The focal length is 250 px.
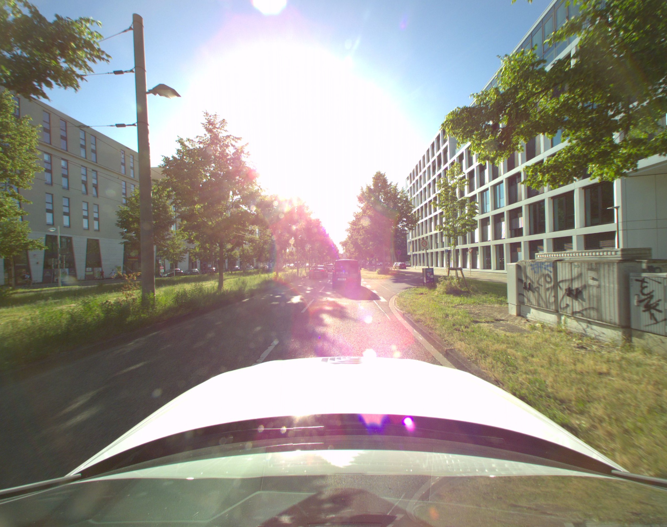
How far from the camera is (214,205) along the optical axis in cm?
976

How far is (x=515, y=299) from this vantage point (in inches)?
255

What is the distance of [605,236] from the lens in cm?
1671

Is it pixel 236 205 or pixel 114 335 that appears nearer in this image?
pixel 114 335

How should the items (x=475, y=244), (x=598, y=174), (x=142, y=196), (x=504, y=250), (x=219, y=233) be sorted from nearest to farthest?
(x=598, y=174), (x=142, y=196), (x=219, y=233), (x=504, y=250), (x=475, y=244)

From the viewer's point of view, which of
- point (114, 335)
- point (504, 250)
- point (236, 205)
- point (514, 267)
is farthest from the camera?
point (504, 250)

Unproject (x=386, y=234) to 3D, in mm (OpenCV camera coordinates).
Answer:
(6291, -3457, 32205)

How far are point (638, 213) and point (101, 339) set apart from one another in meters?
25.5

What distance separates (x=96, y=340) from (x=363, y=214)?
28.2 meters

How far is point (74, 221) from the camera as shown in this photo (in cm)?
3898

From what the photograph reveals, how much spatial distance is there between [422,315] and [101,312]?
7.51m

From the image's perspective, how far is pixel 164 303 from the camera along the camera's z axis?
7.89m

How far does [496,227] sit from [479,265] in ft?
19.2

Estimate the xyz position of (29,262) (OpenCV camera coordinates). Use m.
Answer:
(-41.18, 0.02, 33.33)

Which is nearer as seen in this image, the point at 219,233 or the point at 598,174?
the point at 598,174

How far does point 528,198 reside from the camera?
23.3m

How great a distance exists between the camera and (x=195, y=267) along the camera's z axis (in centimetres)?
7039

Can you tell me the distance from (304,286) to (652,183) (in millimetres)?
22241

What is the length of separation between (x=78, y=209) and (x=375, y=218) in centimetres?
4694

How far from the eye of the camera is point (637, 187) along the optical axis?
1530cm

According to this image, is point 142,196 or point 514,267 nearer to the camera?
point 514,267

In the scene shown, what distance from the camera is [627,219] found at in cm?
1543

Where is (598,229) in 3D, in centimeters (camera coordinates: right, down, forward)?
(1769, -215, 1695)
